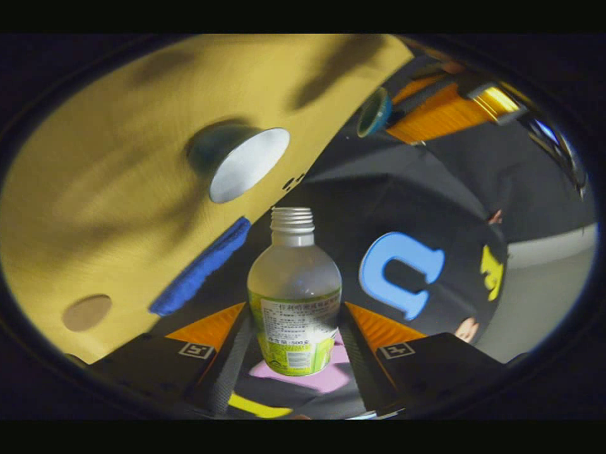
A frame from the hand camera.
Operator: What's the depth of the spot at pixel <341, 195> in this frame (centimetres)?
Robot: 67.9
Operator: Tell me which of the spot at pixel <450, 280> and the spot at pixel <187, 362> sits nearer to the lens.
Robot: spot at pixel <187, 362>
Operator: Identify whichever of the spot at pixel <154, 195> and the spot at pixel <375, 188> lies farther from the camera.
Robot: spot at pixel <375, 188>
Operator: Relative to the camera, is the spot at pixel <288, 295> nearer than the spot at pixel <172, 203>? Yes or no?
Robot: Yes.
